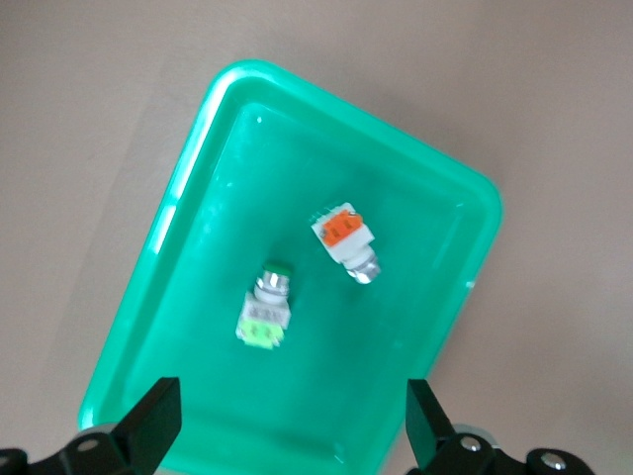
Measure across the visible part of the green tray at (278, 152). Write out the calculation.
True span: about 26.2 cm
Edges: (149, 234), (433, 362)
Apparent span = sqrt((433 - 149)^2 + (362 - 234)^2) = 312 px
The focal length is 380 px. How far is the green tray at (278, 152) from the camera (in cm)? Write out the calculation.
Depth = focal length * true span / apparent span = 380 * 26.2 / 312 = 31.9 cm
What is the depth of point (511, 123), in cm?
34.5
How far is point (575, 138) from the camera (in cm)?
36.0
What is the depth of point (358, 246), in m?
0.31
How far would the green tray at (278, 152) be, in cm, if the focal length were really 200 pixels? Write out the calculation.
Depth = focal length * true span / apparent span = 200 * 26.2 / 312 = 16.8 cm
